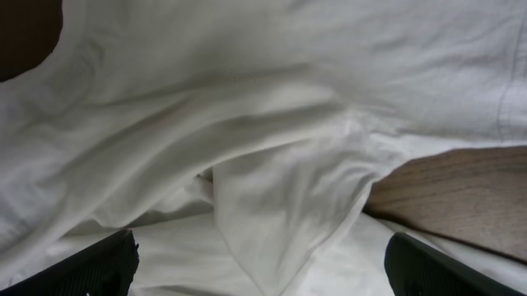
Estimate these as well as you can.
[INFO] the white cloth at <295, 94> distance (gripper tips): 5.2 inches
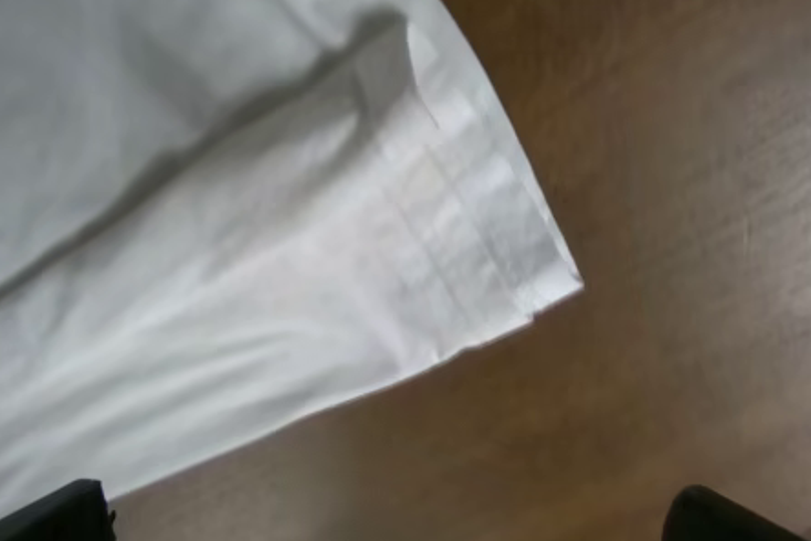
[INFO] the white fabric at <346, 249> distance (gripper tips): 5.8 inches
